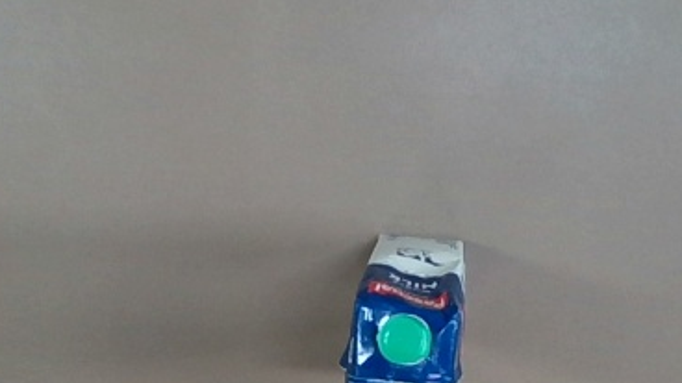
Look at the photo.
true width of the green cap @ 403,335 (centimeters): 3.4
